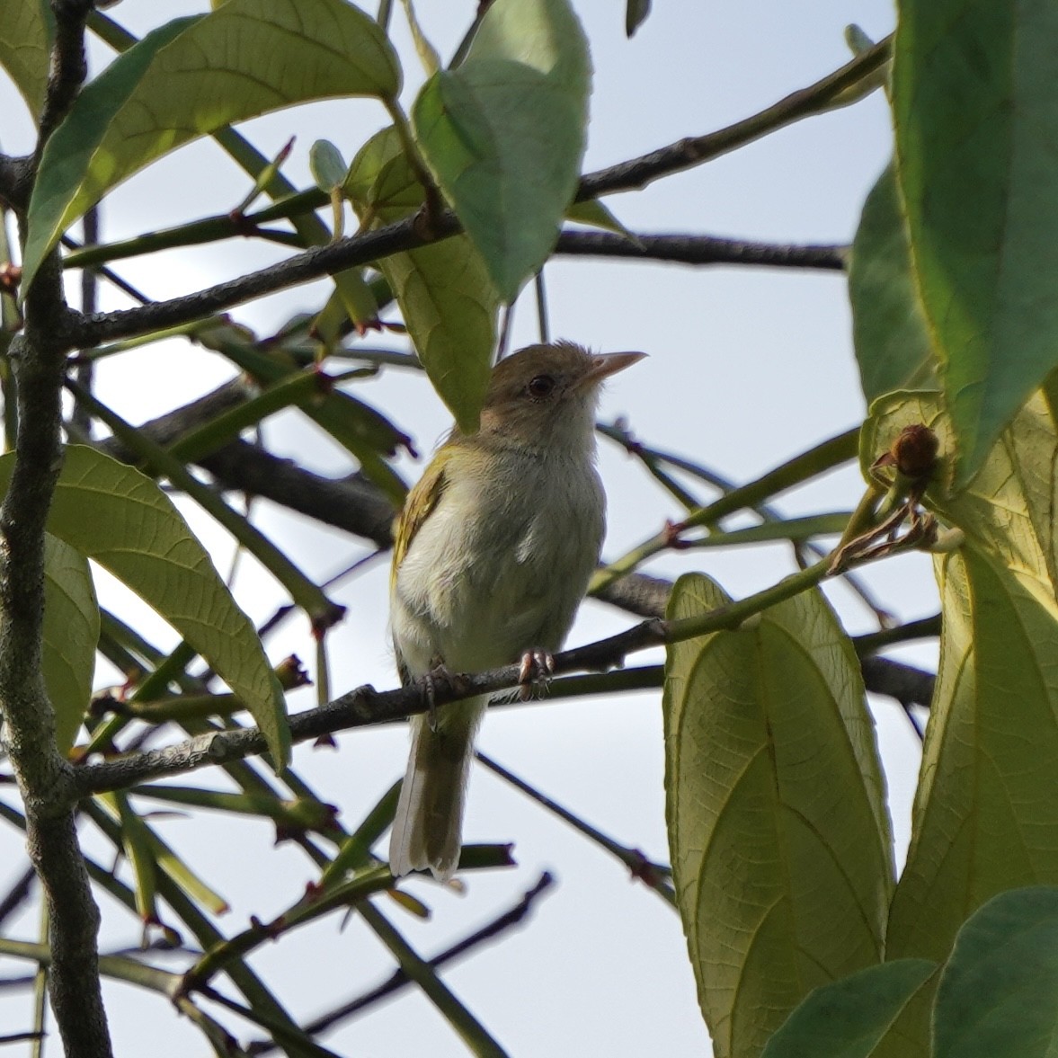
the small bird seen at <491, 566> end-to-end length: 11.3 cm.
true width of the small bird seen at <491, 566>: 3.9 cm.
